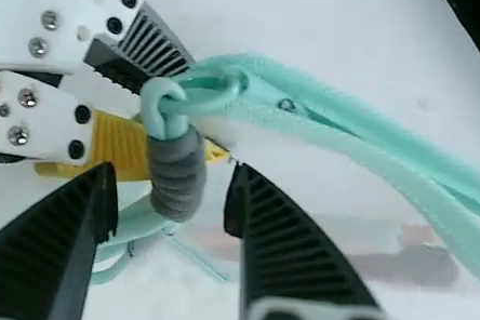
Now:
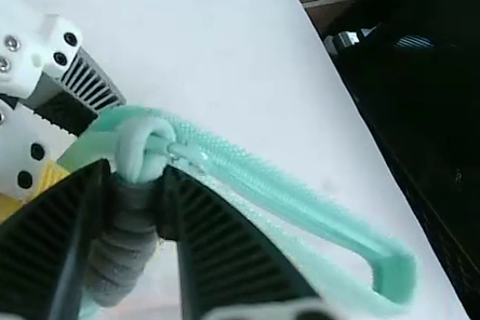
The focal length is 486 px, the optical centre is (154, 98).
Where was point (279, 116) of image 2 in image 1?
[364, 34]
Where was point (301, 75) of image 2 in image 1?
out of view
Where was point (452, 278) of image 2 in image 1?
out of view
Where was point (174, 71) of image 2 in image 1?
out of view
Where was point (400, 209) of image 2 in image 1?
out of view
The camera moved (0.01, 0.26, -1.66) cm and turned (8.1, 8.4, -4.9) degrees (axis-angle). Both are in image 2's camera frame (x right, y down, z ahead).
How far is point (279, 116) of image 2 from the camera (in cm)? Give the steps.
Match in image 1: (364, 34)
Lens distortion: small
With the camera's turn undone = (364, 34) rotated by (-8.1, -8.4, 4.9) degrees = (284, 119)
Parallax in x = 284 - 279 = 5 px, too small to triangulate
Estimated depth ≈ 48.6 cm
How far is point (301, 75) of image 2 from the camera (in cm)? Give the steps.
Match in image 1: out of view, so can't triangulate
Estimated depth ≈ 52.9 cm
